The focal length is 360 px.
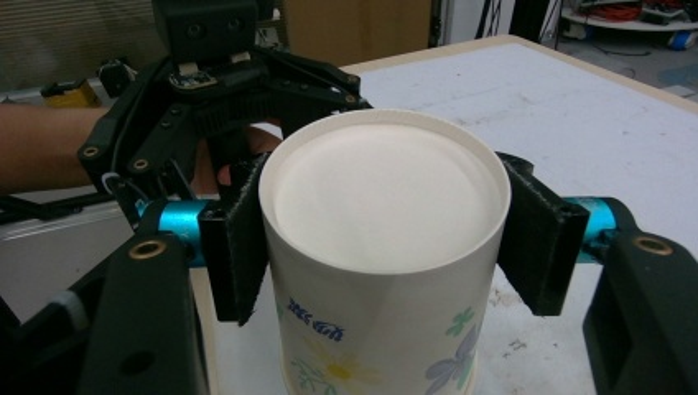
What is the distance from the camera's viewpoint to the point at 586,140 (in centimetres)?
35.3

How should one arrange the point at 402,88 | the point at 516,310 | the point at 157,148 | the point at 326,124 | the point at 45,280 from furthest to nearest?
the point at 45,280 → the point at 402,88 → the point at 516,310 → the point at 157,148 → the point at 326,124

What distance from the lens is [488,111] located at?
16.16 inches

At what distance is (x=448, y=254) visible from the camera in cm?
7.0

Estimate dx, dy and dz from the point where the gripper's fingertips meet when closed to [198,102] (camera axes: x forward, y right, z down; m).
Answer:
(0.057, -0.080, -0.051)

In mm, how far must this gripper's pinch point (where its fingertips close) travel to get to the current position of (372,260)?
43

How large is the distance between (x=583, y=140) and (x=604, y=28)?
2.835m

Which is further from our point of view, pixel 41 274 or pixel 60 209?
pixel 60 209

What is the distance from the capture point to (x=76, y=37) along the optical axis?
6.644 feet

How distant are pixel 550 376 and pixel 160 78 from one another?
247 mm

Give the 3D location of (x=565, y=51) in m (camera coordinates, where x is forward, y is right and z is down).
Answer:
(2.281, 1.392, -0.933)

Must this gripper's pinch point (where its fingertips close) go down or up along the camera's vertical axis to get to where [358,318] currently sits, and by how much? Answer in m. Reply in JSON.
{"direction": "down", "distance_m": 0.018}

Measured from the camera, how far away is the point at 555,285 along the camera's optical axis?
3.01 inches

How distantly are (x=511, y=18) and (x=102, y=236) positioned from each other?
1.590 meters

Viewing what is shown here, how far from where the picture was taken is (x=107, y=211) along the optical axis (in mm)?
1221

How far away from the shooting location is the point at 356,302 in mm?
70

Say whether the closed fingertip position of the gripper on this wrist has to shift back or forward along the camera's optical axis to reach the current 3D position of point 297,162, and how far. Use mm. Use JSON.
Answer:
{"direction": "back", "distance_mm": 25}

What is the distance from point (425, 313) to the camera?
0.072m

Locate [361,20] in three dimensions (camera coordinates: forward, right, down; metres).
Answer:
(1.744, 0.061, -0.863)

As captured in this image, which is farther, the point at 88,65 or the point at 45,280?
the point at 88,65

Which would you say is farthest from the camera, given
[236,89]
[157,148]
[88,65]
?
[88,65]

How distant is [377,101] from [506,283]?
0.284 m

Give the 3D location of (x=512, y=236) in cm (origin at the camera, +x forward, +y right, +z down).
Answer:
(8.5, 3.9, 0.9)

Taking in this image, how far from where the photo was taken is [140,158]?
13.5 cm

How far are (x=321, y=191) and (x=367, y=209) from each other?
12 mm

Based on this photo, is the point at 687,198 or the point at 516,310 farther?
the point at 687,198

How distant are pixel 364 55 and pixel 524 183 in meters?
1.915
